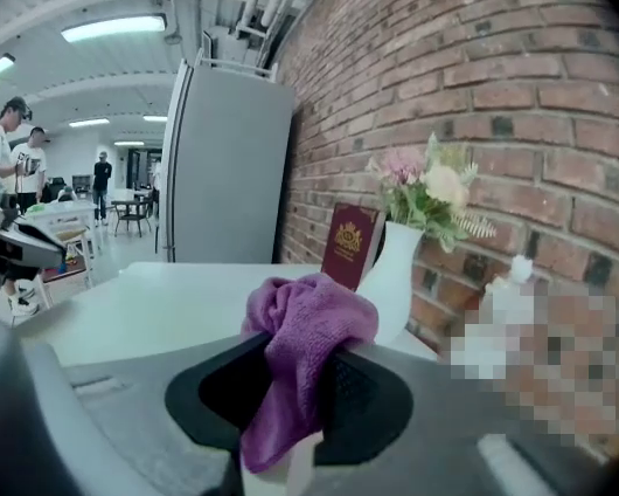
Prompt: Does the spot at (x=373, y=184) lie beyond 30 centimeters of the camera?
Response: Yes

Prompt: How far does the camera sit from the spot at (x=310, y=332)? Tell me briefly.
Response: The spot at (x=310, y=332) sits 8.5 centimeters from the camera.

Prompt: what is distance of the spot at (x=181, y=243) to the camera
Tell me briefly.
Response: Along the camera's viewing axis, the spot at (x=181, y=243) is 67.9 centimeters out.

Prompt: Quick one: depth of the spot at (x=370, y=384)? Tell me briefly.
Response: The spot at (x=370, y=384) sits 5.7 centimeters from the camera.

